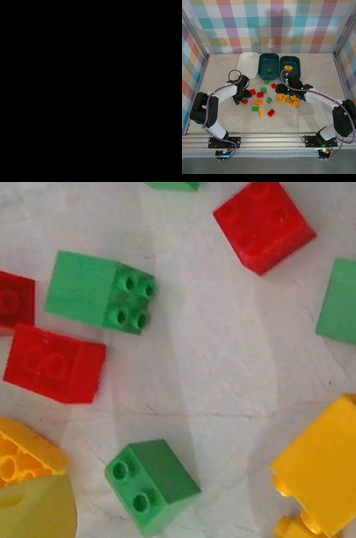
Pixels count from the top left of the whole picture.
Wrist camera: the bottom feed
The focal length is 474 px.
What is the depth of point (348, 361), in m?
0.194
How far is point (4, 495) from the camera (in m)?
0.081
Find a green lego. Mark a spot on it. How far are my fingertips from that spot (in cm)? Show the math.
Where the fingertips would meet: pixel (222, 498), depth ~ 9.3 cm
Green lego: pixel (151, 485), depth ~ 19.4 cm
Ahead = object depth - fingertip depth = 19.4 - 9.3 = 10.1 cm
Right of the fingertips ~ -2.8 cm
Down from the fingertips ~ 3.3 cm
Straight-line distance = sqrt(ahead**2 + right**2 + down**2) = sqrt(10.1**2 + (-2.8)**2 + 3.3**2) = 11.0 cm
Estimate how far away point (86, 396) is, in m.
0.238
